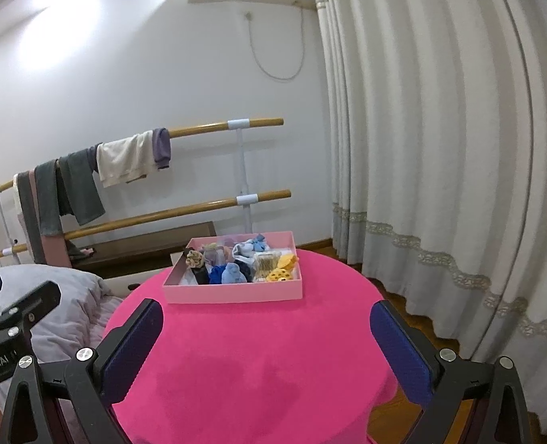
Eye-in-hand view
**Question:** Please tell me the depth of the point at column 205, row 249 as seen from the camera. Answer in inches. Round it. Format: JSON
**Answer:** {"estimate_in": 25}

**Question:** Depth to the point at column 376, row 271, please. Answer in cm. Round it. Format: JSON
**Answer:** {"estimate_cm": 165}

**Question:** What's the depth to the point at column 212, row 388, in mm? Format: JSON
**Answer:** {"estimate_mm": 295}

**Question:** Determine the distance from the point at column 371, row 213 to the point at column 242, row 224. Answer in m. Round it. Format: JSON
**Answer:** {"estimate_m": 0.98}

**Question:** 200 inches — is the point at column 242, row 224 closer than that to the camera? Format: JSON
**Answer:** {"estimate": true}

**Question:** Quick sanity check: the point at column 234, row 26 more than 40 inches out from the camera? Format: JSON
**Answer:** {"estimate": true}

